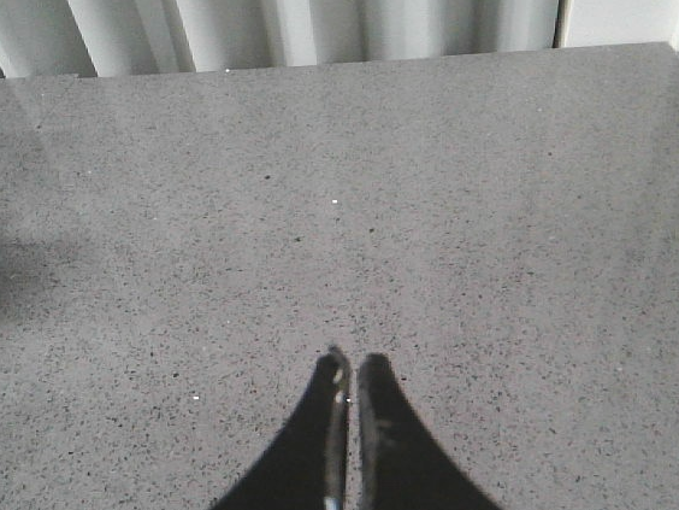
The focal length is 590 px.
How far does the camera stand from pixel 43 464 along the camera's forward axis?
35.8 cm

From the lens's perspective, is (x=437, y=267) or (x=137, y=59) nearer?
(x=437, y=267)

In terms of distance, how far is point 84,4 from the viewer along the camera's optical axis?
2.183ft

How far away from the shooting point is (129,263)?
0.474m

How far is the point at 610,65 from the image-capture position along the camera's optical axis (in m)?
0.614

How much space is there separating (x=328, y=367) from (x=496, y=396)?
27.5 cm

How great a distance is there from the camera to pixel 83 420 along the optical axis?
0.377m

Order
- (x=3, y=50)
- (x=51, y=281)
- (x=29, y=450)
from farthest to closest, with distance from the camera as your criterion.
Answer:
(x=3, y=50) > (x=51, y=281) > (x=29, y=450)

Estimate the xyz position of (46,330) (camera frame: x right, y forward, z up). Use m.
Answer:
(-0.211, 0.432, -0.054)

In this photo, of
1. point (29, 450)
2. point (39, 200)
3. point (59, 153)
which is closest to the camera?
point (29, 450)

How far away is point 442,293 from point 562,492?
0.149 meters

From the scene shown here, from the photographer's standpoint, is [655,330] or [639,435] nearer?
[639,435]

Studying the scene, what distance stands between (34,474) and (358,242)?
261 millimetres

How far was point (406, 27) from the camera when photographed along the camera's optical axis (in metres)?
0.657

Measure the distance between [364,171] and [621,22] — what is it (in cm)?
34.0

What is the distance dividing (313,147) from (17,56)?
1.375ft

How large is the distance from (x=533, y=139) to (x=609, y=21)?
7.81 inches

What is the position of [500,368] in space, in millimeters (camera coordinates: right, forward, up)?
(101, 373, -71)

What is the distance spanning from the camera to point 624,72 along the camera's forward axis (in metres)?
0.601

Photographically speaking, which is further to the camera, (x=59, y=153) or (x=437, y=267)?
(x=59, y=153)

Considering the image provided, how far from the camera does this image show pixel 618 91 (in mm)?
579

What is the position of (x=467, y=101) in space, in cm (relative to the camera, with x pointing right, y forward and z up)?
(13.0, 59.4, 15.5)

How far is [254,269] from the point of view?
45.6cm
